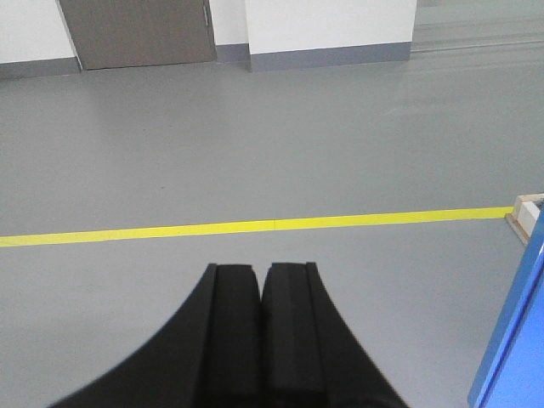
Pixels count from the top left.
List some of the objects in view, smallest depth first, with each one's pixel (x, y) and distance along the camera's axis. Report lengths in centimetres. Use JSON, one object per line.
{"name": "blue panel", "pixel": [495, 383], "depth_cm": 78.7}
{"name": "brown door", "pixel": [105, 33], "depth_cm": 273.0}

